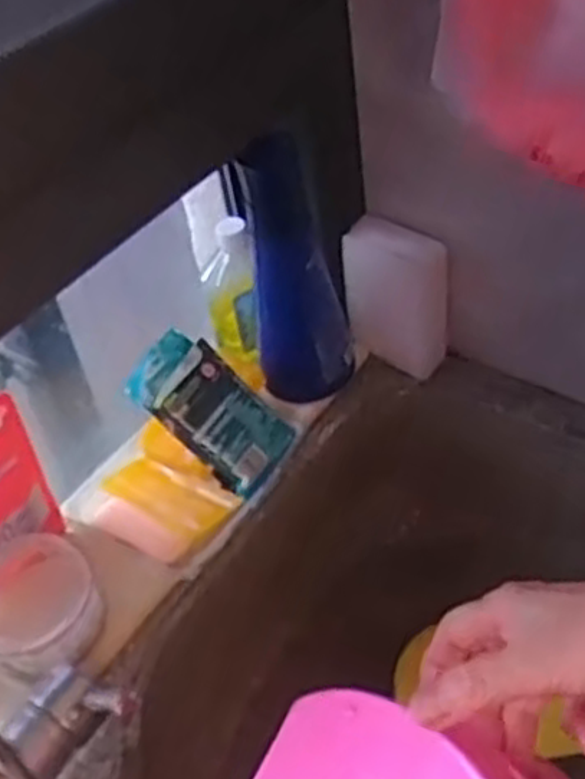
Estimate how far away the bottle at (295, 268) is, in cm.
79.1
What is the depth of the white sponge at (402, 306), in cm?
86.1
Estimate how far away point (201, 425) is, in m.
0.764
